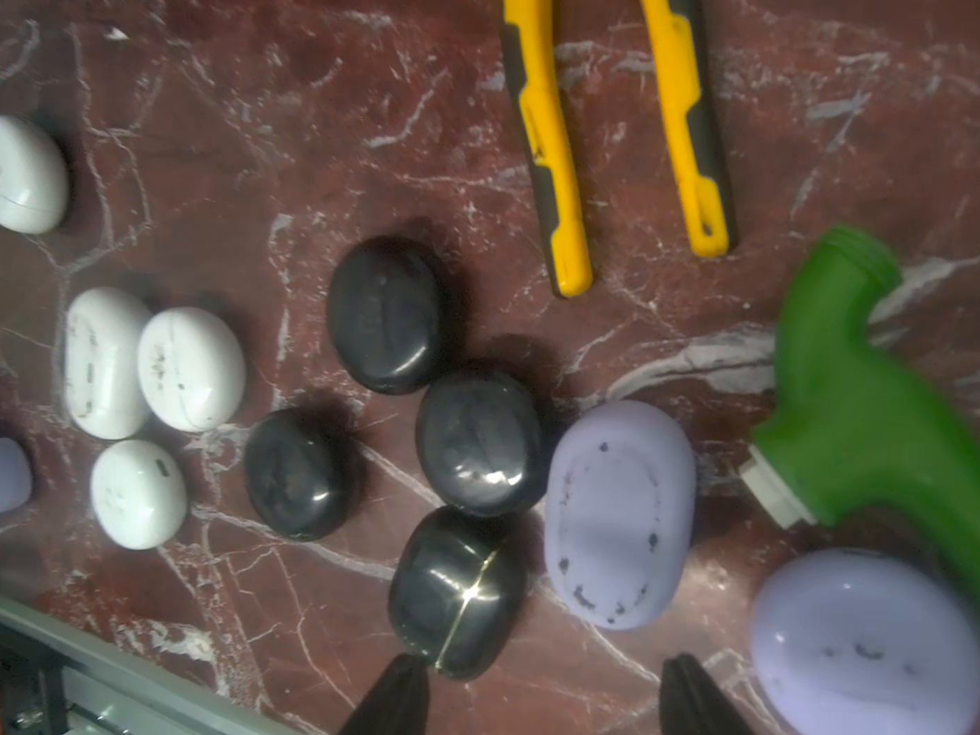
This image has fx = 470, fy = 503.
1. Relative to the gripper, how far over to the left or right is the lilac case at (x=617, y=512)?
Right: 0.020 metres.
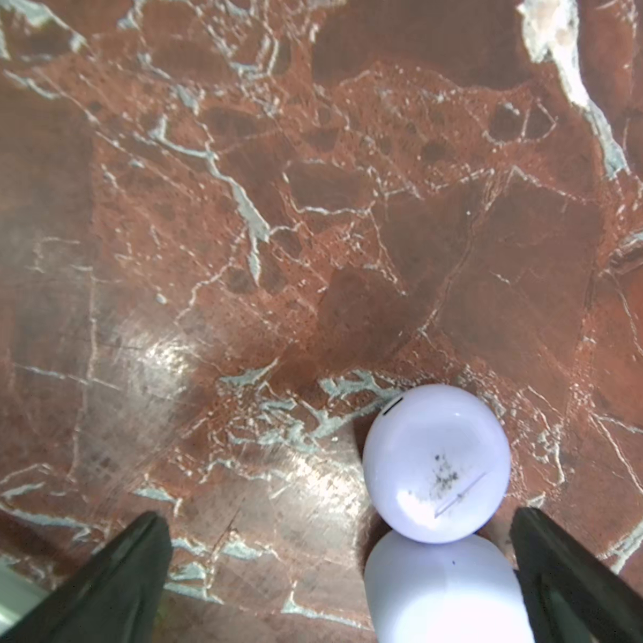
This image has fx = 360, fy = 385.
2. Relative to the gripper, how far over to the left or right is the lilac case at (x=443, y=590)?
Right: 0.033 metres.
